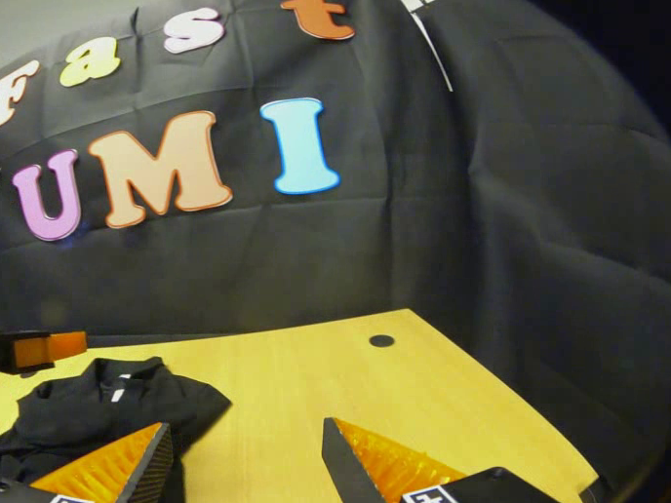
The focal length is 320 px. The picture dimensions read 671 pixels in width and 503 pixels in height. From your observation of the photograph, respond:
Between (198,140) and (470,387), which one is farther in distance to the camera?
(198,140)

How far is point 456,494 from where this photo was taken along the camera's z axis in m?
0.07

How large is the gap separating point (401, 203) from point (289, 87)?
45.2 cm

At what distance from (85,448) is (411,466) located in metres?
0.43

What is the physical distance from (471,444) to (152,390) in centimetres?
51.8

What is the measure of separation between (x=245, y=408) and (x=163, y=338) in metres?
0.53

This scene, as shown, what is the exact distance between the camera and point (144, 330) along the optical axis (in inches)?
30.79

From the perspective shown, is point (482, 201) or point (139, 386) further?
point (482, 201)

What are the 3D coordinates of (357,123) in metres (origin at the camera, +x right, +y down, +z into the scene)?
(0.082, -0.388, 0.803)

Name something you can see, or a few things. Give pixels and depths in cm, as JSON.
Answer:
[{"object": "tabletop", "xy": [302, 394], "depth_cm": 45.1}]

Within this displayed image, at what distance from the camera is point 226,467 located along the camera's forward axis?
27.9cm

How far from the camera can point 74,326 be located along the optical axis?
0.73 metres

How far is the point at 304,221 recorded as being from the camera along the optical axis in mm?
818

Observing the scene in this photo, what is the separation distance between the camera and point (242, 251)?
80.6 centimetres

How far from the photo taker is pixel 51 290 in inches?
27.71

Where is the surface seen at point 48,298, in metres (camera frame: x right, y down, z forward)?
(-0.890, 0.122, 0.703)

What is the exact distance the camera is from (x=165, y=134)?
2.375 feet
